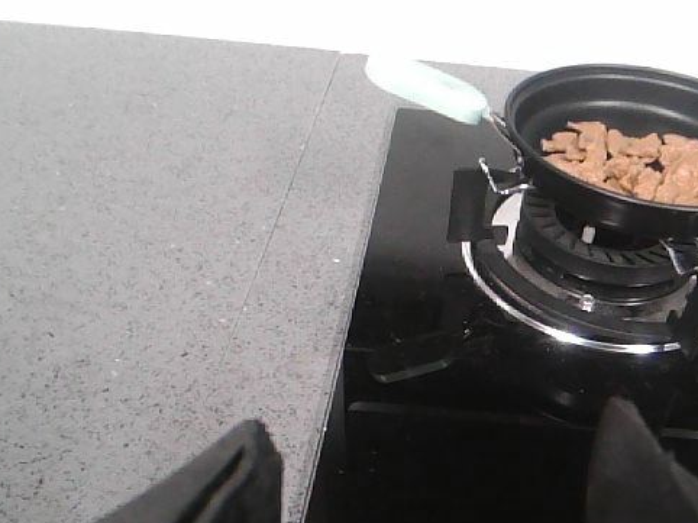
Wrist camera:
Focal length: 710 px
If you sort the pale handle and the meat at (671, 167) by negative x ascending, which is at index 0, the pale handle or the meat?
The meat
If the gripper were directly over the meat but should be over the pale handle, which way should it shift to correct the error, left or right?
Left
